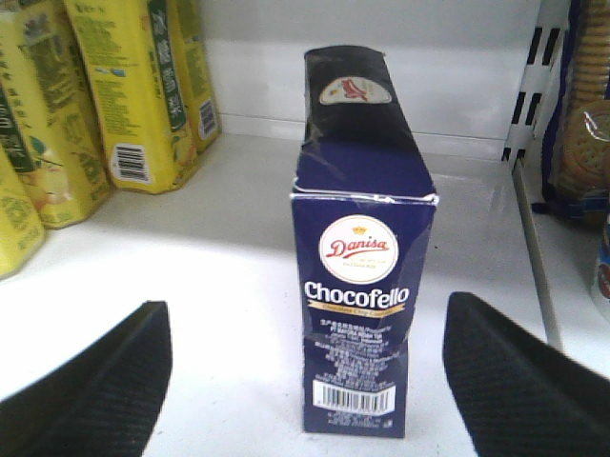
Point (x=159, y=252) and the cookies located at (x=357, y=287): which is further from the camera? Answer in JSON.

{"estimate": "point (x=159, y=252)"}

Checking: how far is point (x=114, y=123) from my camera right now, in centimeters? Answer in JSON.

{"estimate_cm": 33.6}

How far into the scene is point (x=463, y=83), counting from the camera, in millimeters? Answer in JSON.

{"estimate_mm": 382}

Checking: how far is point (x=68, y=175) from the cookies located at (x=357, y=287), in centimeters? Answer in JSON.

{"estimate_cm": 24.6}

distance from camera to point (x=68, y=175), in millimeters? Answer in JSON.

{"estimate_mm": 314}

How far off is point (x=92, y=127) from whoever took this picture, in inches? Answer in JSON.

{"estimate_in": 13.6}

